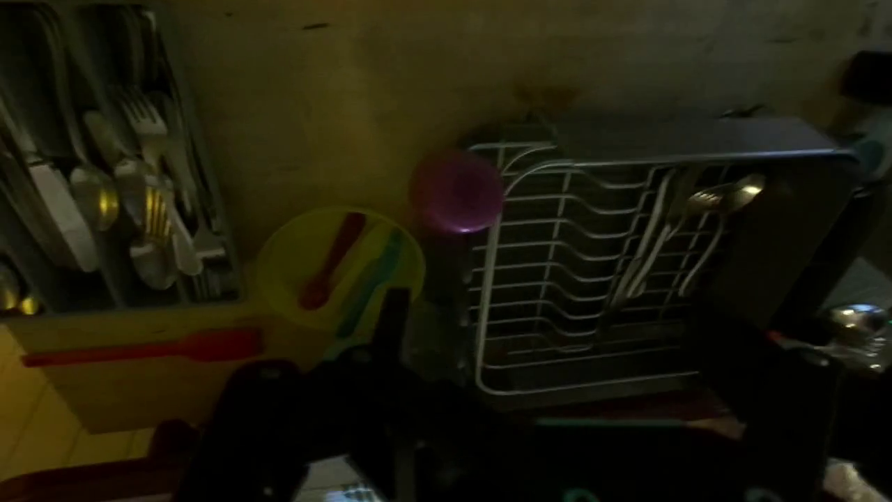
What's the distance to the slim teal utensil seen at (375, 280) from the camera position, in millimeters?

596 mm

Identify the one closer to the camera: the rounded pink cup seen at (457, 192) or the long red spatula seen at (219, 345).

The rounded pink cup

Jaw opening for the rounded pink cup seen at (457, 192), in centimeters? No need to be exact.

8 cm

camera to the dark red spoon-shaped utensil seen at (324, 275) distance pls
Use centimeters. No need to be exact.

58 cm

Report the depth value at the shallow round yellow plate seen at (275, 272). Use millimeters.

573 mm

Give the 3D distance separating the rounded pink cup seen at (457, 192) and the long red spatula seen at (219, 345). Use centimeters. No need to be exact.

41 cm

